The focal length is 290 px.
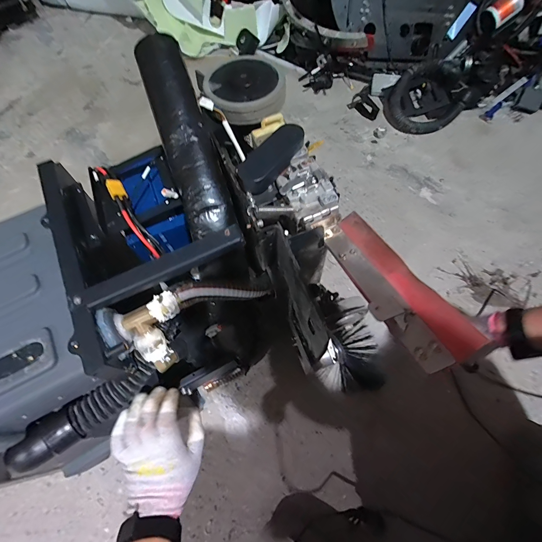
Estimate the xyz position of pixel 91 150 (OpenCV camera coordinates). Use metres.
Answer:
(-0.609, -0.408, 0.998)

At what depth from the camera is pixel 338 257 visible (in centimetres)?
37.2

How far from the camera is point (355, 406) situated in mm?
663

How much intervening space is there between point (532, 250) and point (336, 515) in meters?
0.82

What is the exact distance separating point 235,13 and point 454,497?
60.58 inches

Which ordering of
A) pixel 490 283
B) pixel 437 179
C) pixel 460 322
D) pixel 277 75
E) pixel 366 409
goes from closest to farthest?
pixel 460 322, pixel 277 75, pixel 366 409, pixel 490 283, pixel 437 179

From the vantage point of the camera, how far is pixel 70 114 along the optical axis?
1080mm

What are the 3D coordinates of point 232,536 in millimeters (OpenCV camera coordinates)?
(-73, 506, 563)

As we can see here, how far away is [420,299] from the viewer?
0.30m

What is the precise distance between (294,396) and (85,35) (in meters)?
1.64

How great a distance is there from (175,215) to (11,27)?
62.08 inches

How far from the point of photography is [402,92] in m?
0.97

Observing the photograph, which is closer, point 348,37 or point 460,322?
point 460,322

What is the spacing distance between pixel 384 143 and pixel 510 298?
58.1 cm

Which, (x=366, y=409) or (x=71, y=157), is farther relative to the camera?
(x=71, y=157)

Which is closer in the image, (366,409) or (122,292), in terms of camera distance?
(122,292)

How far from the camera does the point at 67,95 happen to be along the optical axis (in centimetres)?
112.1

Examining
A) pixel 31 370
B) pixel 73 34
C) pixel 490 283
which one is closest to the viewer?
pixel 31 370

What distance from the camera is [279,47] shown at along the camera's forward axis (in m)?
1.08

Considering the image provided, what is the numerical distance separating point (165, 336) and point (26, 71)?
145.0 centimetres

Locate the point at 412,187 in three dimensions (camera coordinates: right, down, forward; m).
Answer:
(0.434, -0.256, 0.905)

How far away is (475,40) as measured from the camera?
944mm

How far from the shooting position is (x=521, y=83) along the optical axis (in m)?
0.96
